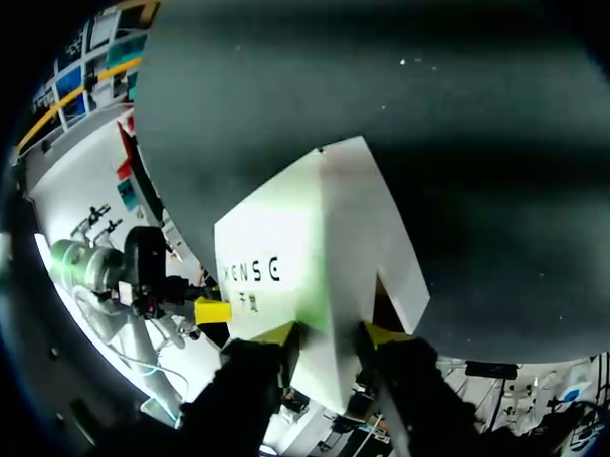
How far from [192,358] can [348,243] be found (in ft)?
11.192

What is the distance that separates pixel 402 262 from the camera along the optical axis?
0.130m

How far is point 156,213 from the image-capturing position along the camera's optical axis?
1.028m

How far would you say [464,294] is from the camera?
12.5 centimetres

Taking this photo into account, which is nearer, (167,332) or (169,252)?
(167,332)

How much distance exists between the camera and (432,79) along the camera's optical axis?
7.2 centimetres

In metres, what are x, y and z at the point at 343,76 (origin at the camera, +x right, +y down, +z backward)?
(0.020, -0.092, -0.101)

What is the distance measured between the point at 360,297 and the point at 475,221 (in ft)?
0.280

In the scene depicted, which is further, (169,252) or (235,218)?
(169,252)

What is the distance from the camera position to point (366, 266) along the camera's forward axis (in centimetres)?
11.2

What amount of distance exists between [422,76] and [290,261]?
126mm

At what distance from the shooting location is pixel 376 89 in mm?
95

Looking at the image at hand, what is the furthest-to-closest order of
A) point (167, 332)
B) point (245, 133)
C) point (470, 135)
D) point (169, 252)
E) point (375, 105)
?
1. point (169, 252)
2. point (167, 332)
3. point (245, 133)
4. point (375, 105)
5. point (470, 135)

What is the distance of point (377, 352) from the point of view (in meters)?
0.069

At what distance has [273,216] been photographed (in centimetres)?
13.4

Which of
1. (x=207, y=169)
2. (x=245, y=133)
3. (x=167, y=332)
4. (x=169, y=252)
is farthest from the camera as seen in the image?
(x=169, y=252)

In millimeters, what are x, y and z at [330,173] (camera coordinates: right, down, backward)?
(12, -28, -104)

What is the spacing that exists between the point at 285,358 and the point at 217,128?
22.7 centimetres

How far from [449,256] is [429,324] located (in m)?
0.094

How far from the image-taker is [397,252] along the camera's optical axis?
0.418 feet

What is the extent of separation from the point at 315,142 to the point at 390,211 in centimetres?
7.1

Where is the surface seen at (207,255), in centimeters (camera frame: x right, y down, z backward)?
(-27.3, 7.1, -53.9)

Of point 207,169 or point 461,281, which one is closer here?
point 461,281
